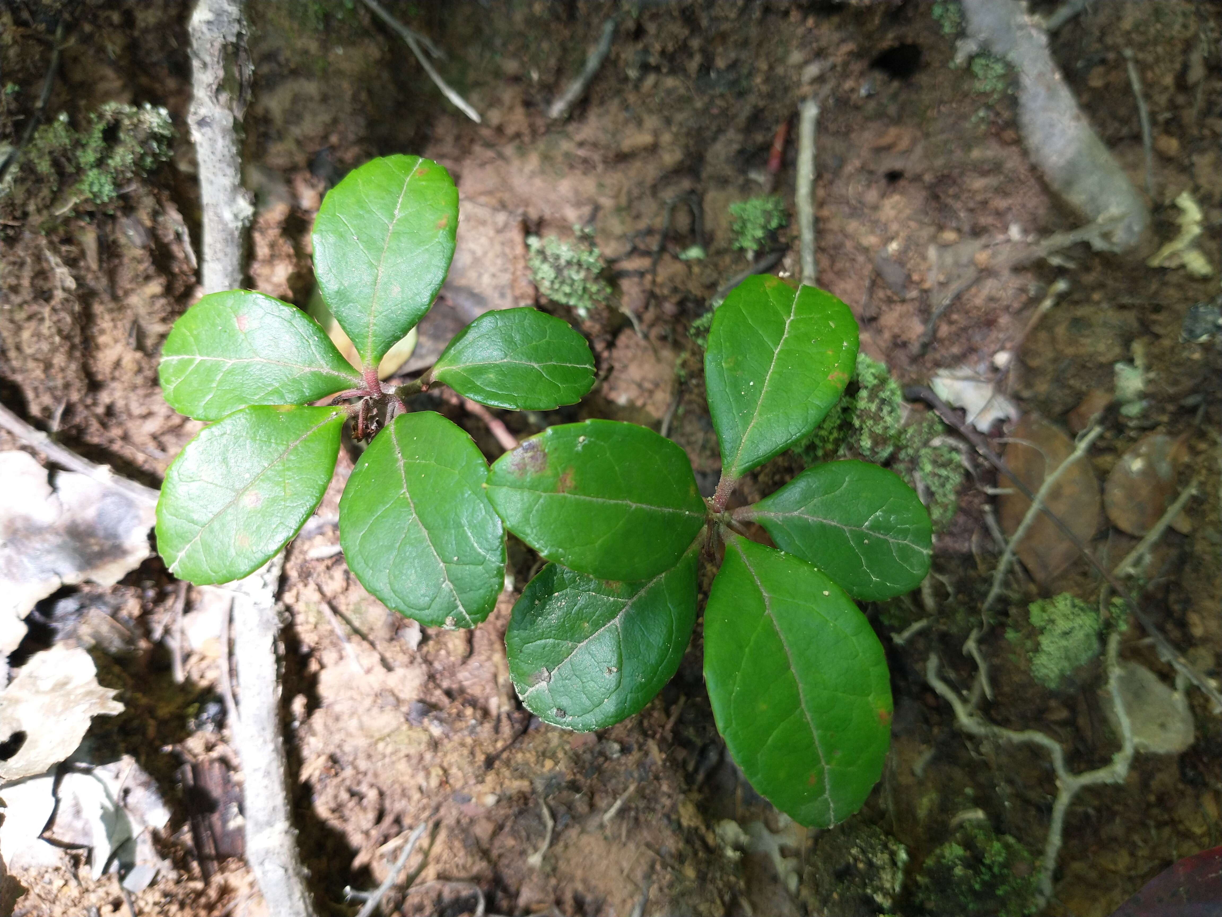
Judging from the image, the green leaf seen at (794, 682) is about 1.5 in long.
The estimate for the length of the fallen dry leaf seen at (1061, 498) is 1.1 in.
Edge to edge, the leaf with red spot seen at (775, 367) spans 0.8 in.
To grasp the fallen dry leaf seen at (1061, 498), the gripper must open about 0.7 in.
